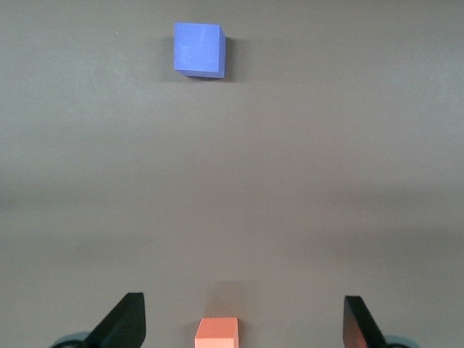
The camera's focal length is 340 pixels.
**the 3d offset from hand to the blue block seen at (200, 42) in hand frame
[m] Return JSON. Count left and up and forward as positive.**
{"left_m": 0.08, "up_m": 0.21, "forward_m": 0.31}

